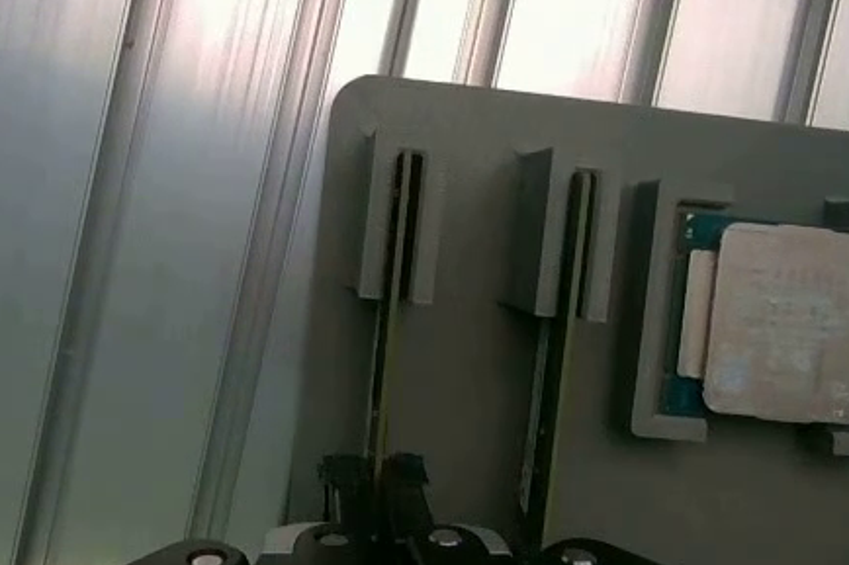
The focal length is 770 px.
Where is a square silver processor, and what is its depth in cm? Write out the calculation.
Position in the image: (787, 323)
Edge pixels: (790, 421), (811, 226)
Apparent size = √((811 − 790)² + (421 − 226)²) = 196 px
True size ≈ 4.3 cm
Distance from the camera = focal length × true size ÷ apparent size = 770 × 4.3 ÷ 196 = 16.9 cm
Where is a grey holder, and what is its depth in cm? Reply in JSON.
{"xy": [470, 407], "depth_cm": 18.0}
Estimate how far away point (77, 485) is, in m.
0.184
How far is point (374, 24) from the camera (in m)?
0.185
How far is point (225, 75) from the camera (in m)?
0.184
